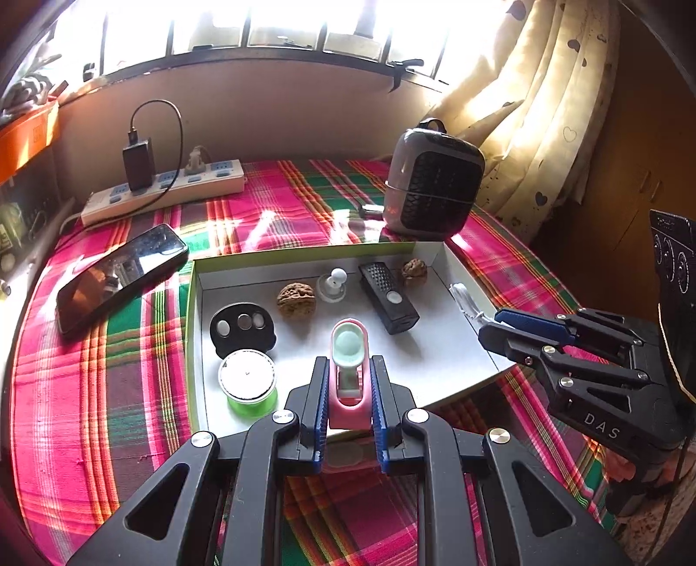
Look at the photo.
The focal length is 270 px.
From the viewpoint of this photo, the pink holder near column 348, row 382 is 10.9 centimeters away.
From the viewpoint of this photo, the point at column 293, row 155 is 47.0 centimeters away.
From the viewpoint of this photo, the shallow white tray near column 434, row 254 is 27.5 centimeters away.
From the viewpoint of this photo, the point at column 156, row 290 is 19.9 centimeters away.
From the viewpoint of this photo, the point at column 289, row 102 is 39.1 centimeters away.
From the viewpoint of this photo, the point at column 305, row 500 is 12.3 centimeters away.
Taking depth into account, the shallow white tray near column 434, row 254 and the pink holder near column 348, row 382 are 20.7 centimeters apart.
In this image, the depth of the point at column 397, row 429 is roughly 7.5 centimeters.
